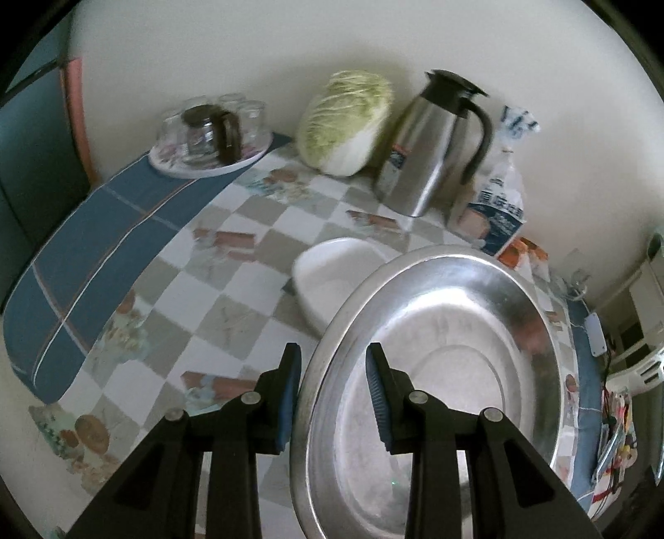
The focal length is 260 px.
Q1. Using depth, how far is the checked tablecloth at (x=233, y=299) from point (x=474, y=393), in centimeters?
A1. My estimate is 26.1 cm.

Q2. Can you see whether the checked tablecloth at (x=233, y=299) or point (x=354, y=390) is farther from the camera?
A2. The checked tablecloth at (x=233, y=299) sits farther back.

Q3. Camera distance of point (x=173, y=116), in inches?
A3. Close to 13.2 in.

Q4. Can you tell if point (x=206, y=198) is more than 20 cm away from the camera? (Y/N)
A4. Y

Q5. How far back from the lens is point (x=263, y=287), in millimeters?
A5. Maybe 298 mm.

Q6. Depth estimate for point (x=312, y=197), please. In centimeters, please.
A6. 41.0 cm or so.

